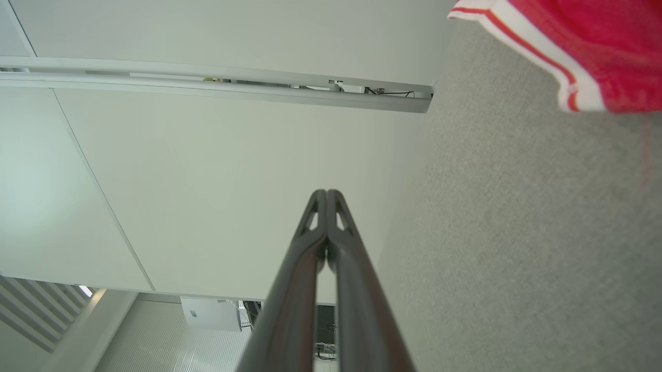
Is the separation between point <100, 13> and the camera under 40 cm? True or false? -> false
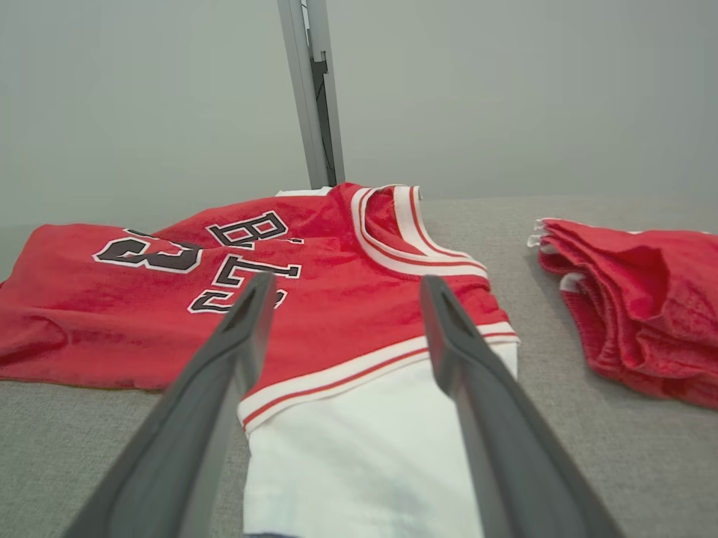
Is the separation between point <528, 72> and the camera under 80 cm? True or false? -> true
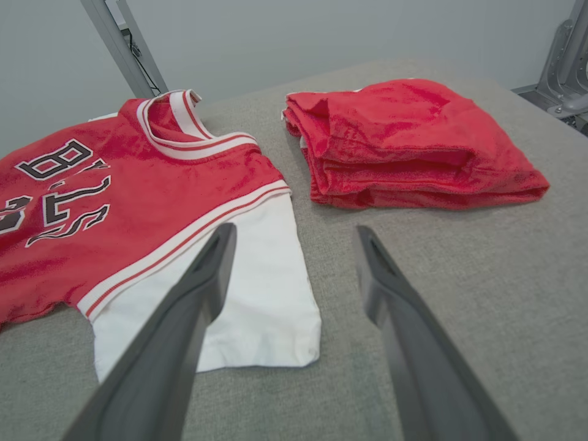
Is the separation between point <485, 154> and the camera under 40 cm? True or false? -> true
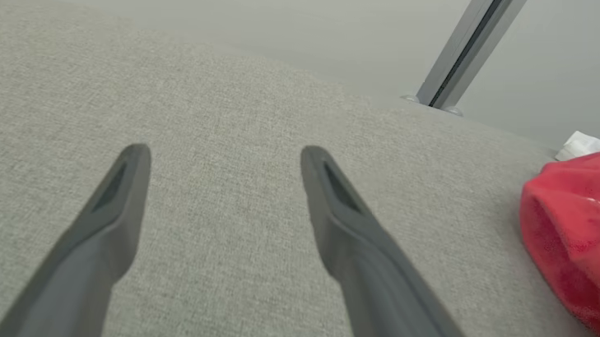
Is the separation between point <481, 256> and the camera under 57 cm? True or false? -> true
